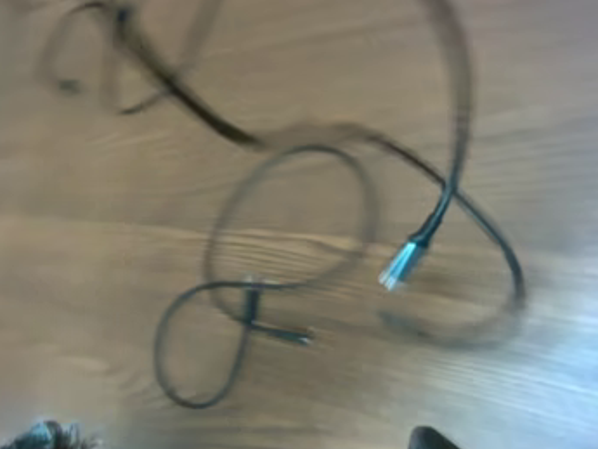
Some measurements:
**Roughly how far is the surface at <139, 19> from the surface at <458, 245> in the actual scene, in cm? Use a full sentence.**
In the real scene, the surface at <139, 19> and the surface at <458, 245> are separated by 55.5 centimetres, point to point.

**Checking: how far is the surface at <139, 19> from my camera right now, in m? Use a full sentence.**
The estimated depth of the surface at <139, 19> from the camera is 0.766 metres.

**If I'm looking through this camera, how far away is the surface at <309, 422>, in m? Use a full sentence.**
From the viewpoint of this photo, the surface at <309, 422> is 0.467 metres away.

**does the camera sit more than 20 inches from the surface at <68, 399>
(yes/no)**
Yes

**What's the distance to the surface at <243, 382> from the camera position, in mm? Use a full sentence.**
The camera is separated from the surface at <243, 382> by 512 millimetres.

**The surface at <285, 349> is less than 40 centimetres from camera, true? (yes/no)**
No

